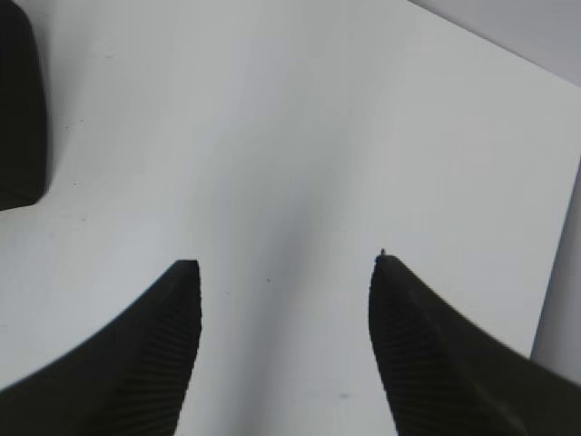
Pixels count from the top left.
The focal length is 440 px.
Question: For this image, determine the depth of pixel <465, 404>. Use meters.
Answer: Approximately 0.065m.

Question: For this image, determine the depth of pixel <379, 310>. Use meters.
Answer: Approximately 0.112m.

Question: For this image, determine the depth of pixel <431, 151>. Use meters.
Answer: Approximately 0.432m.

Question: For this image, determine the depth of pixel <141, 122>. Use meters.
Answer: Approximately 0.385m.

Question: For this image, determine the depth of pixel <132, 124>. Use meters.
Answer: Approximately 0.384m.

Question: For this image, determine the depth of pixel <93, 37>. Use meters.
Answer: Approximately 0.380m.

